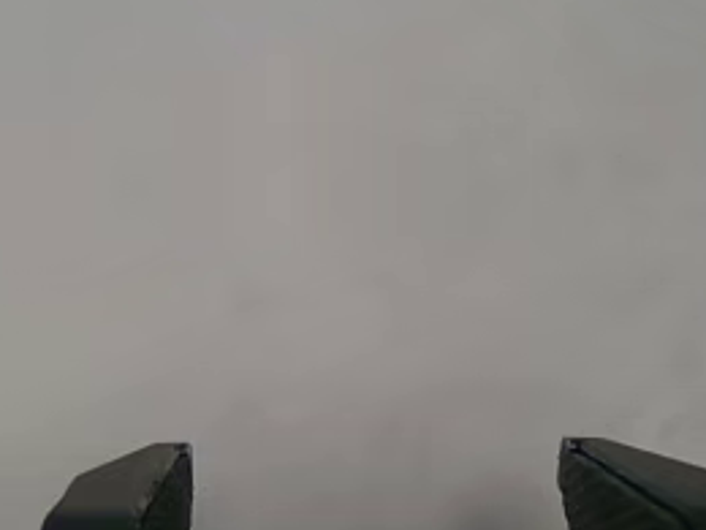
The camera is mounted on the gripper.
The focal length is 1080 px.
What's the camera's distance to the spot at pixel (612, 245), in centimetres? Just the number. 14.7
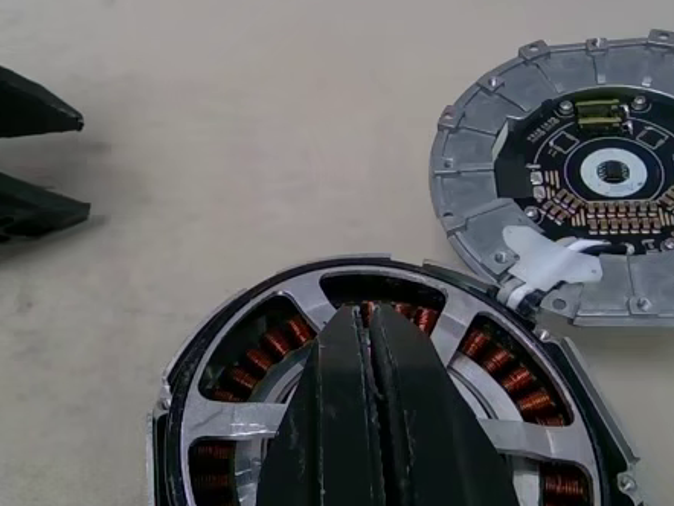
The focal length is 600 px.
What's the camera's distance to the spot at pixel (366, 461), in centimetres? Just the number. 6.5
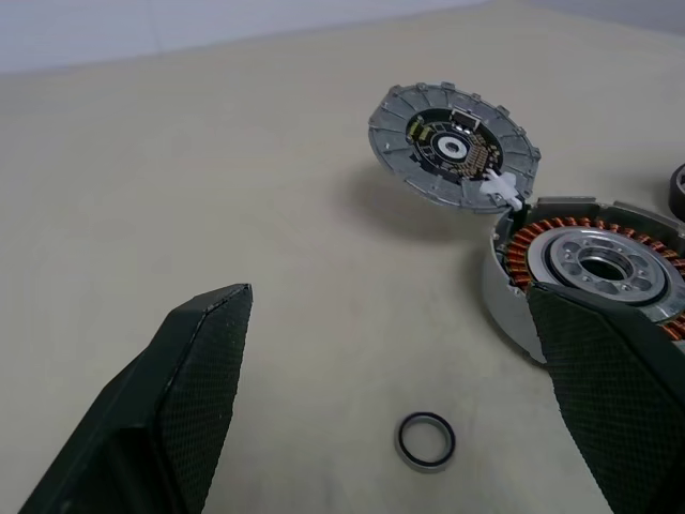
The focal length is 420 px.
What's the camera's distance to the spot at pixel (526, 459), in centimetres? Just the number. 13.2
